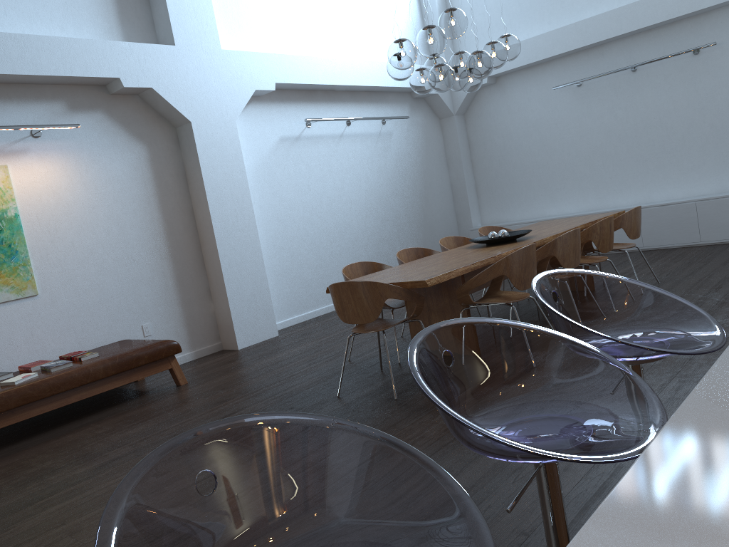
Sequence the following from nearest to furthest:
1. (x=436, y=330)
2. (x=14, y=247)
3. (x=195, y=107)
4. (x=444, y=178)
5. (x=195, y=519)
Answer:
(x=195, y=519), (x=436, y=330), (x=14, y=247), (x=195, y=107), (x=444, y=178)

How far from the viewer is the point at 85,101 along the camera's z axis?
6.26 m

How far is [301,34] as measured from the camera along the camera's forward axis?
27.9 ft

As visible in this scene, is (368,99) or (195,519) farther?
(368,99)

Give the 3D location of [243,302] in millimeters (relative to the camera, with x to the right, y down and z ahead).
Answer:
(-1368, 327, 7156)

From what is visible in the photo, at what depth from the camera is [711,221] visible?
8.25 metres

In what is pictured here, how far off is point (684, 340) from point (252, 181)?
653 cm

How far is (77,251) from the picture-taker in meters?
6.11

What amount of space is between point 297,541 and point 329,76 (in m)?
8.04

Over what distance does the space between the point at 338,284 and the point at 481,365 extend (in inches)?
116

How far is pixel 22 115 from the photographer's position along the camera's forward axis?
19.1 feet

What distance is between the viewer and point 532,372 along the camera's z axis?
151 cm

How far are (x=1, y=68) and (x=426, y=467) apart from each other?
19.2 feet

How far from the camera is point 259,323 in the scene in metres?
7.30

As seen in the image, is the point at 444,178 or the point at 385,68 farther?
the point at 444,178

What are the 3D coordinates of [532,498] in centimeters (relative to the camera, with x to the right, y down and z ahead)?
(70, 94, 263)

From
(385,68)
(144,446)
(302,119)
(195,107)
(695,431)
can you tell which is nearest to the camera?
(695,431)

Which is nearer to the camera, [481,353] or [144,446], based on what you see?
[481,353]

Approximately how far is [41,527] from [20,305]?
302 cm

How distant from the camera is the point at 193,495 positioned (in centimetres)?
95

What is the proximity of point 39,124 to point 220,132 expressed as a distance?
185cm

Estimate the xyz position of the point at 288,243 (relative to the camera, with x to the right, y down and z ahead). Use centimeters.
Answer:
(-97, -38, 810)

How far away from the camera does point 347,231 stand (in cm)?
894
